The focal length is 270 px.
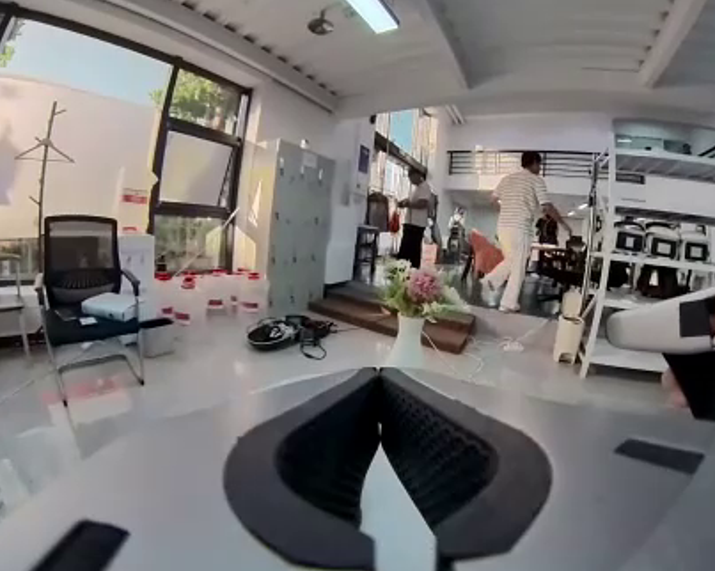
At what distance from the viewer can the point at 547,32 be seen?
125.5 cm

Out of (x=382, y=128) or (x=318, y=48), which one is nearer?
(x=318, y=48)

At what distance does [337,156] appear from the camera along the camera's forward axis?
3.488m

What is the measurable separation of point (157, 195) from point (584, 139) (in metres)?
6.871

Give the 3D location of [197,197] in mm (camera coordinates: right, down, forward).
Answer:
(-1635, -846, 2394)

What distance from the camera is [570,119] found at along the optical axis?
3661 millimetres

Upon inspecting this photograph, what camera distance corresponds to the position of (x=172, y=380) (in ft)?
4.793

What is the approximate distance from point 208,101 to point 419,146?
4127 millimetres

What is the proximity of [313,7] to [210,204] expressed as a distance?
210.8cm

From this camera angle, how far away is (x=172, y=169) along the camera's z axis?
2.102m

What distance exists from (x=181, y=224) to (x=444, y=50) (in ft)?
9.479

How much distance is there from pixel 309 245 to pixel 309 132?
1.509 meters

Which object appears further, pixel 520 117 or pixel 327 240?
pixel 520 117

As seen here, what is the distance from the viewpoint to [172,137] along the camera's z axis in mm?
2000

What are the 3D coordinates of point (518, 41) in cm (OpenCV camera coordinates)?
(138.6, -206.6, 146.6)

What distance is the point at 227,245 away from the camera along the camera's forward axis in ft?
9.057

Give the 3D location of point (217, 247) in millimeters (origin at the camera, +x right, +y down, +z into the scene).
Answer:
(-1525, -382, 2704)

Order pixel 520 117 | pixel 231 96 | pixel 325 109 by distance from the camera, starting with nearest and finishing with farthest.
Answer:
pixel 231 96 < pixel 325 109 < pixel 520 117

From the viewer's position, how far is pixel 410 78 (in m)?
2.414

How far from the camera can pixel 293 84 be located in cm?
245.9

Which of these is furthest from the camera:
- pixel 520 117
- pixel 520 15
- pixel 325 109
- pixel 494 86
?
pixel 520 117

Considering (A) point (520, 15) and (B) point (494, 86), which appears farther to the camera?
(B) point (494, 86)

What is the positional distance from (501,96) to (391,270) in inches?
108.68
